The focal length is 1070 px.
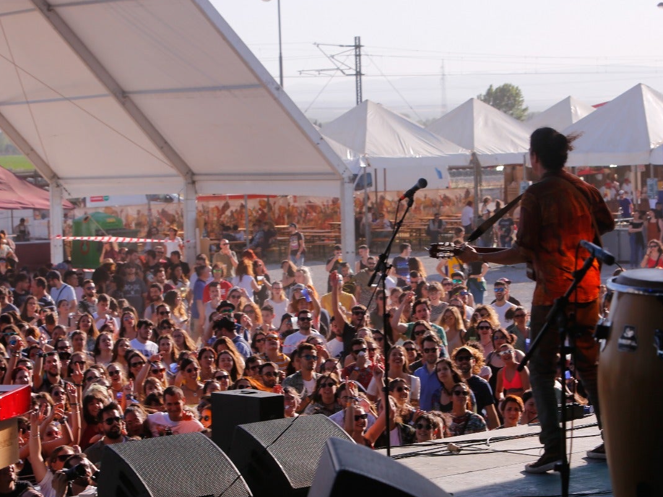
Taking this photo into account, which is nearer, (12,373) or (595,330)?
(595,330)

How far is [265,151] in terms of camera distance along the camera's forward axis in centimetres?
1392

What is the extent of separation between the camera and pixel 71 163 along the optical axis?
1656cm

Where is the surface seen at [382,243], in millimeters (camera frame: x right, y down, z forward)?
(1273, -122, 26548)

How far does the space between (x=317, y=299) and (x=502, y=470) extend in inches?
279

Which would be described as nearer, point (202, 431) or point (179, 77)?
point (202, 431)

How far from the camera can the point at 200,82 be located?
1312 cm

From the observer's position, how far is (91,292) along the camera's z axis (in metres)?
13.1

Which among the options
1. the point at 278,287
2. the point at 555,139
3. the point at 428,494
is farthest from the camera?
the point at 278,287

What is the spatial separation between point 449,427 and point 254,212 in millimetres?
25384

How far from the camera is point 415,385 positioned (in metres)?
8.23

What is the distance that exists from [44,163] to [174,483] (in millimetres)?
12759

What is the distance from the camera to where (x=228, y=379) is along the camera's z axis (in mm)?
8519

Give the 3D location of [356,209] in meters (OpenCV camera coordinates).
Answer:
(0.76, -1.16, 32.06)

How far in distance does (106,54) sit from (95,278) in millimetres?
3354

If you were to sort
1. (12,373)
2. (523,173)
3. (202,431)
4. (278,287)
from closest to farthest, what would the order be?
(202,431)
(12,373)
(278,287)
(523,173)

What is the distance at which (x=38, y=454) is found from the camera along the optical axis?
6.85 m

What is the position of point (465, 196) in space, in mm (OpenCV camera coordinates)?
(4300, -1664, 34287)

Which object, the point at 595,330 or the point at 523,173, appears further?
the point at 523,173

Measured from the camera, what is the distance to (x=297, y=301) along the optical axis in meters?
11.8

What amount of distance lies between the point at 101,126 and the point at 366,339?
24.4ft

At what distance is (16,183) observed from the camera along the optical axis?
24.7 meters

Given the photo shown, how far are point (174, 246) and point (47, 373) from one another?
36.0 ft
